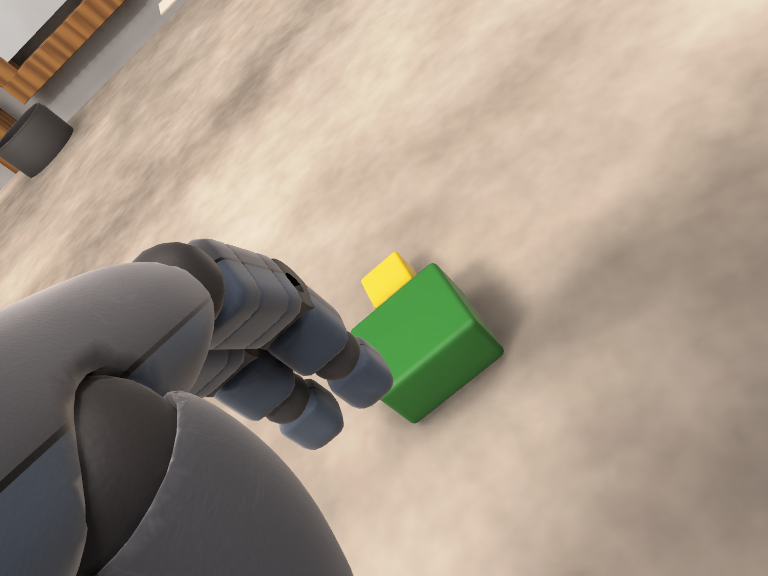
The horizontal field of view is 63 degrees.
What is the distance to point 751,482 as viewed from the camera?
0.196 metres

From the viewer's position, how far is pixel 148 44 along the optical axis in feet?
3.986

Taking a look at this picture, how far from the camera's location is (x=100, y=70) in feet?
6.274

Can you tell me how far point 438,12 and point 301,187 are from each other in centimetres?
18.7

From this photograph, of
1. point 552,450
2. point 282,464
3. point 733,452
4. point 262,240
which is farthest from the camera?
point 262,240

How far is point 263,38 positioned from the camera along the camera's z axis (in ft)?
2.550

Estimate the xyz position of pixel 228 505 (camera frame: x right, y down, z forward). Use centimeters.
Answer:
(-1.7, 2.4, 6.9)

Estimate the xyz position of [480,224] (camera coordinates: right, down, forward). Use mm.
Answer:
(52, -34, 341)

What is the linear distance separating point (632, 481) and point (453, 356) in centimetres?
8.6

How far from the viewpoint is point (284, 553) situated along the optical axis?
0.238 ft

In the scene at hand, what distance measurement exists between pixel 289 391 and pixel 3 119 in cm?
207.0

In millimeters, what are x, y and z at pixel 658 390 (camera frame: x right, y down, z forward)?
(101, 38, 230)

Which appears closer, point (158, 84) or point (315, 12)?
point (315, 12)

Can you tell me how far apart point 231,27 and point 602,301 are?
2.638 feet

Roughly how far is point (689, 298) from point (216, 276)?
7.71 inches

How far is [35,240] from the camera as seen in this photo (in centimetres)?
89.8

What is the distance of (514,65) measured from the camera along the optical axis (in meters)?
0.407

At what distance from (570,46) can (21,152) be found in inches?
42.01

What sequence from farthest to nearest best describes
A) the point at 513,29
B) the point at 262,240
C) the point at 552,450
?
the point at 262,240, the point at 513,29, the point at 552,450

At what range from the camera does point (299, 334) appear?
0.156 meters

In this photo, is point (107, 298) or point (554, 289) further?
point (554, 289)

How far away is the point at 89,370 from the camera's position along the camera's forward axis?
71 mm

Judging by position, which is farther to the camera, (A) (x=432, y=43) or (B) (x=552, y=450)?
(A) (x=432, y=43)
